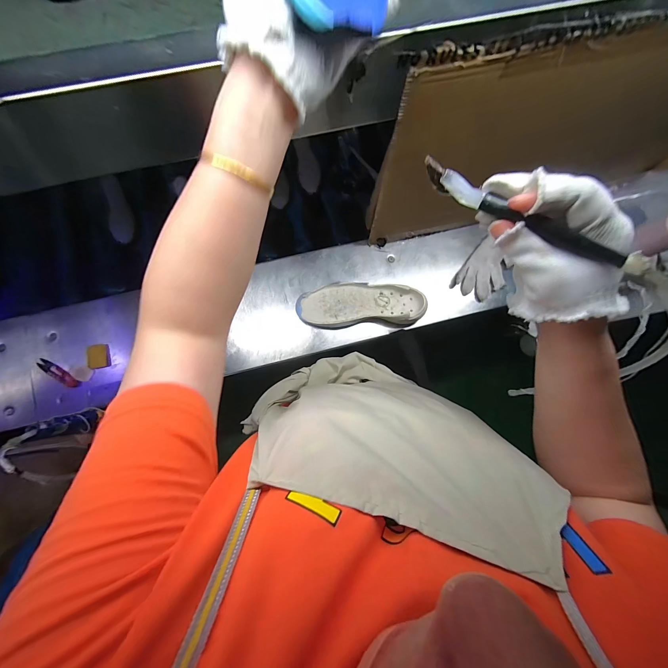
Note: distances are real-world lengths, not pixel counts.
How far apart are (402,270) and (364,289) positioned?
0.11 meters

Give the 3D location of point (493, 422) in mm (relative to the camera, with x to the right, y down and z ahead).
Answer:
(245, 137, 437)

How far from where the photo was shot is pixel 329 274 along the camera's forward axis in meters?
0.67

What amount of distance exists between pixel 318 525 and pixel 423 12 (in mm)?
432

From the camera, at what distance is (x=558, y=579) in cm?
16.1

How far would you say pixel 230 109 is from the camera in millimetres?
209

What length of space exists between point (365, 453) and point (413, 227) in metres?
0.58

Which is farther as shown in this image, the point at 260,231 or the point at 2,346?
the point at 2,346

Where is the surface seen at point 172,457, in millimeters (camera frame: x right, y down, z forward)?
(-95, 73, 167)

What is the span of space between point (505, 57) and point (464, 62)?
0.154 ft

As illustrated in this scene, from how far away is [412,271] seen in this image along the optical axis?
68.4 centimetres

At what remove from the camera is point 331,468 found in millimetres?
195

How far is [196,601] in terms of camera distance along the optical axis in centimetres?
13.0

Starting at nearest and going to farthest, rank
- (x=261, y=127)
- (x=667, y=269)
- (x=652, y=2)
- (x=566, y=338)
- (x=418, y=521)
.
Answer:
(x=418, y=521)
(x=261, y=127)
(x=566, y=338)
(x=652, y=2)
(x=667, y=269)

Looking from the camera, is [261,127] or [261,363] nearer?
[261,127]

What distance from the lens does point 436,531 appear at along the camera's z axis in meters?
0.17

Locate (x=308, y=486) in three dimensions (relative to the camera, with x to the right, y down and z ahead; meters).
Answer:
(-0.016, 0.099, 0.184)

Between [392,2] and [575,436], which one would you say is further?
[575,436]

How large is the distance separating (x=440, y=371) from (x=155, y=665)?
47.5cm

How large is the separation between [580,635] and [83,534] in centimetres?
25.1

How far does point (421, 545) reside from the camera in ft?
0.55

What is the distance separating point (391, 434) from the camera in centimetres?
23.4

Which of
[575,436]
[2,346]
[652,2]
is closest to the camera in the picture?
[575,436]
